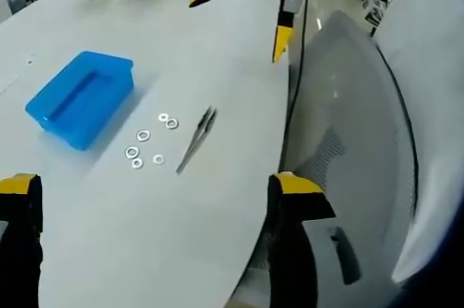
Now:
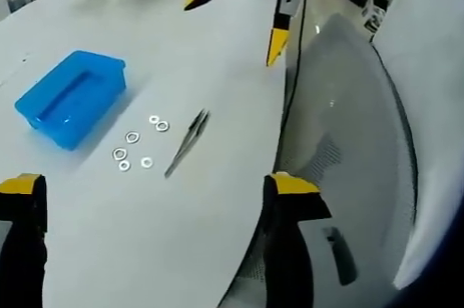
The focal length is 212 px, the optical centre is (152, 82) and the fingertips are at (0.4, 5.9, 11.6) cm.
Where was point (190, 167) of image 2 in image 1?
[200, 163]
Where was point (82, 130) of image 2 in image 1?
[93, 130]
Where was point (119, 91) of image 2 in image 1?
[128, 90]
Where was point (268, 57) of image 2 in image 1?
[273, 54]
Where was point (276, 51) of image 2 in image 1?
[281, 48]
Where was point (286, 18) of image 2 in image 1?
[289, 16]
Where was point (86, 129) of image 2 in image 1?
[97, 129]
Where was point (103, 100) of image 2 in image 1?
[112, 100]
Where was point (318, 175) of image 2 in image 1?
[322, 167]
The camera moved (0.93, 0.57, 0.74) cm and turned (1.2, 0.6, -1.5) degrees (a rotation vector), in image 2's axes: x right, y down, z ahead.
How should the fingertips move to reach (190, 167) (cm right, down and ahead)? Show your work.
Match in image 1: (200, 163)
Lens distortion: small
With the camera's turn undone = (200, 163) rotated by (-1.2, -0.6, 1.5) degrees = (196, 169)
Shift in x = 196 - 190 = 6 px, too small to triangulate
Depth: about 25.3 cm
Right of the camera: about 4.8 cm
Down from the camera: about 10.9 cm
From the fingertips = (right, down, depth) - fingertips = (4.8, 10.9, 25.3) - (0.4, 5.9, 11.6) = (4.4, 5.0, 13.7) cm
Between the fingers? no
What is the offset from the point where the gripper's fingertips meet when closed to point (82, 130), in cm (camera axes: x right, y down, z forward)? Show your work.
Match in image 1: (93, 130)
Lens distortion: small
With the camera's turn undone = (93, 130) rotated by (-1.2, -0.6, 1.5) degrees = (89, 133)
Shift in x = 89 - 82 = 7 px, too small to triangulate
Depth: about 29.4 cm
Right of the camera: about -10.3 cm
Down from the camera: about 7.0 cm
From the fingertips = (right, down, depth) - fingertips = (-10.3, 7.0, 29.4) - (0.4, 5.9, 11.6) = (-10.7, 1.1, 17.8) cm
Between the fingers? no
